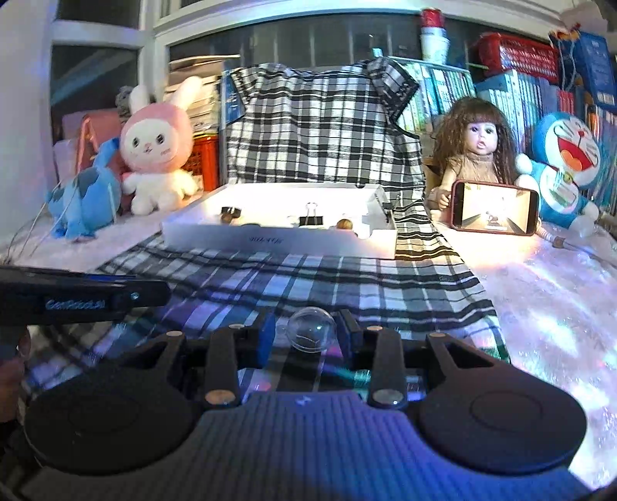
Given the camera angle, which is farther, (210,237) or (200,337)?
(210,237)

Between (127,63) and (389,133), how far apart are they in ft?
2.857

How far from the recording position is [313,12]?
63.8 cm

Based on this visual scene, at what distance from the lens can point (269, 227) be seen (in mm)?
326

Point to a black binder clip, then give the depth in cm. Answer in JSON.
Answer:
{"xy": [311, 219], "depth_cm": 39.8}

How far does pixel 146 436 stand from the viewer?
39 millimetres

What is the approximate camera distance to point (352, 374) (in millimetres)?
171

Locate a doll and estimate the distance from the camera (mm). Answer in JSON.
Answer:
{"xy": [476, 150], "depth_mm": 416}

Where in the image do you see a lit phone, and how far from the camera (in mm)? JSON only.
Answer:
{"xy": [496, 208], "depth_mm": 384}

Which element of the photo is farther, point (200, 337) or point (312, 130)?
point (312, 130)

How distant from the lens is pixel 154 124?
1.548ft

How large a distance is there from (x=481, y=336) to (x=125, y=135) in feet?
2.128

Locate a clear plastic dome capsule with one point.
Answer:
(311, 328)

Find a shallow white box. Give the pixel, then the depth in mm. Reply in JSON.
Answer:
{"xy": [278, 243], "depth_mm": 331}

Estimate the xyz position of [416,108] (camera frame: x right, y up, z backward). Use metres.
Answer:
(0.248, 0.304, -0.556)

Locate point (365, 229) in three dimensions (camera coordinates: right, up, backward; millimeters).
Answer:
(85, 22, -398)

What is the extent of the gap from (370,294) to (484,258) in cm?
17.7

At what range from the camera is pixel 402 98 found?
0.441 m

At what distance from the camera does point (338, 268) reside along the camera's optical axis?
0.297 metres

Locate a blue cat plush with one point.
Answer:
(563,166)

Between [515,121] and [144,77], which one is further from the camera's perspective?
[144,77]

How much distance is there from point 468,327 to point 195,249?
1.045 ft

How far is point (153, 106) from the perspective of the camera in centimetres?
48.0
